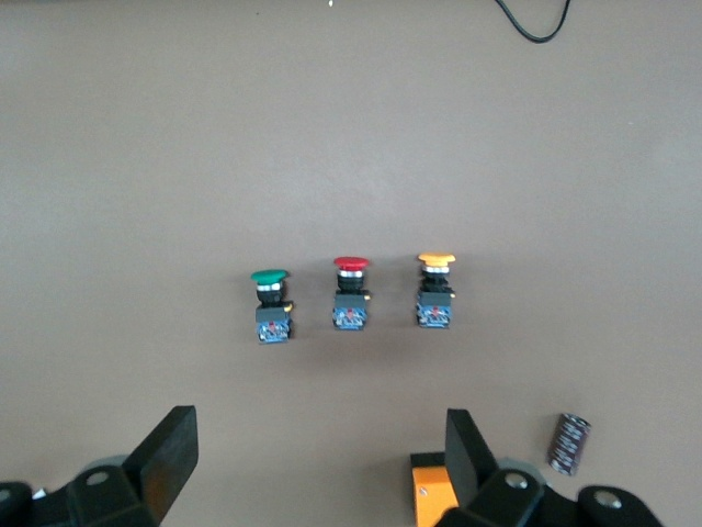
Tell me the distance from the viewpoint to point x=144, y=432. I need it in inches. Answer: 20.0 inches from the camera.
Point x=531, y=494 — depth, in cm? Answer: Around 9.9 centimetres.
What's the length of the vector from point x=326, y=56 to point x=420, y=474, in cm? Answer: Roughly 46.9 centimetres in a straight line.
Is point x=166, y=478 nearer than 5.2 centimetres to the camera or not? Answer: no
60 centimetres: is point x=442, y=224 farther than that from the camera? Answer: no
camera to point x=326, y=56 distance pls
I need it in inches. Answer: About 18.1 inches from the camera.
